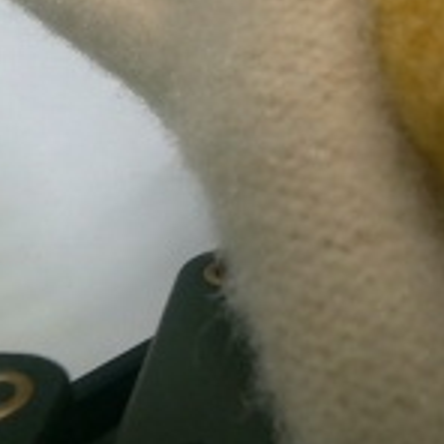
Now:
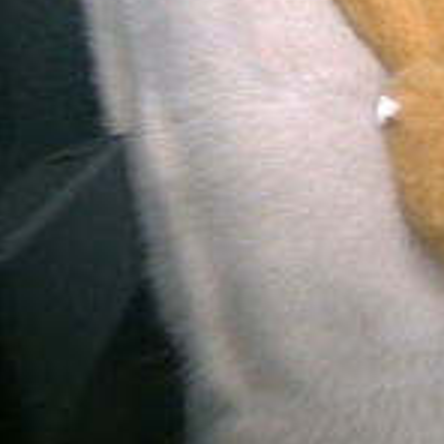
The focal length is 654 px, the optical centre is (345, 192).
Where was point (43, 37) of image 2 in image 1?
out of view
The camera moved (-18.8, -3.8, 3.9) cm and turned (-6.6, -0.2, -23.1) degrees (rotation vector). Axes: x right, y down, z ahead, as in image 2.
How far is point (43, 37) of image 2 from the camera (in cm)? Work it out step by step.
Match in image 1: out of view, so can't triangulate
Depth by eye ≈ 13.6 cm
